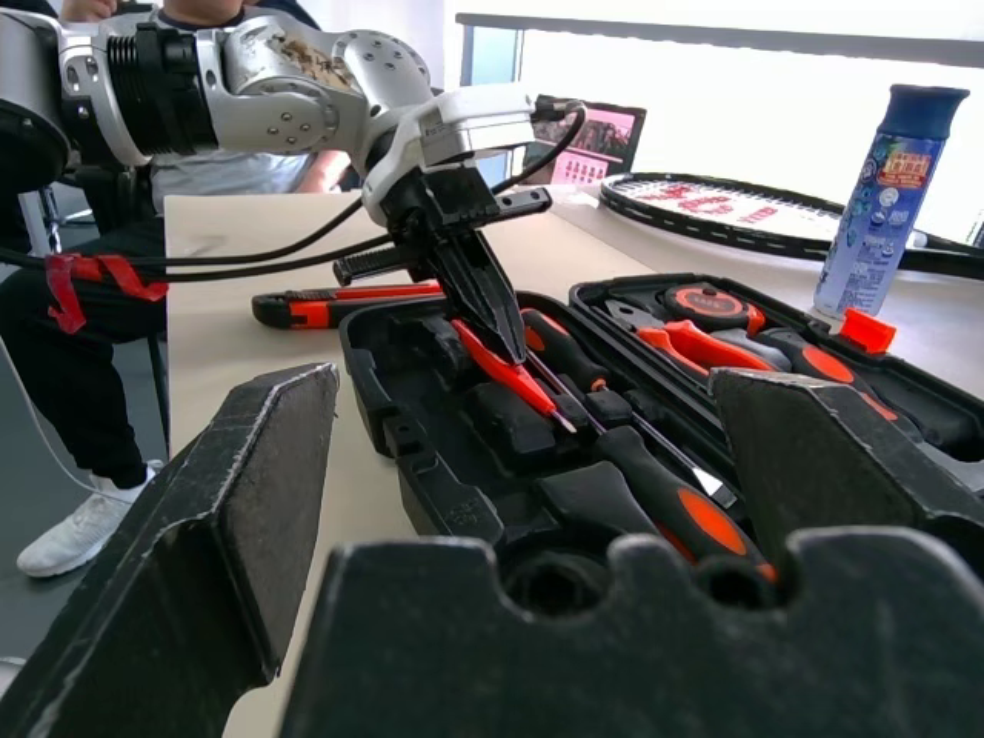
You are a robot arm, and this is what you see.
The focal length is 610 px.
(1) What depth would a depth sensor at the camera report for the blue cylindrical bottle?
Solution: 39.0 cm
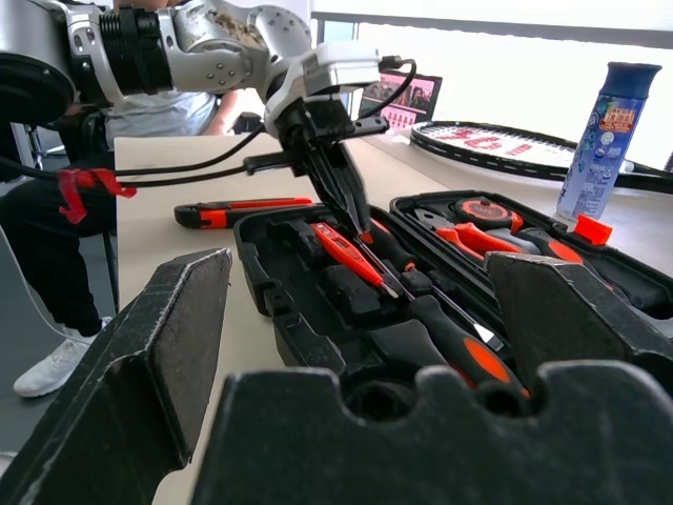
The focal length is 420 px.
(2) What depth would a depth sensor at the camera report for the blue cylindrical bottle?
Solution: 40.2 cm
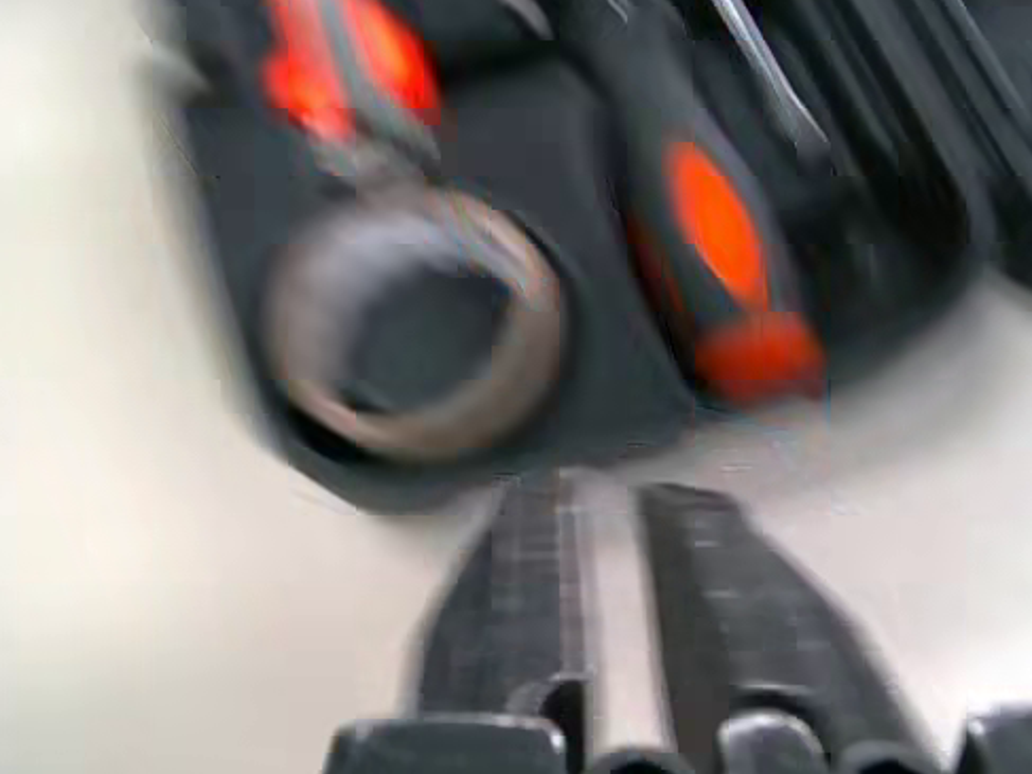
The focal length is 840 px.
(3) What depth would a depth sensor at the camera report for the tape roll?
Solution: 16.2 cm
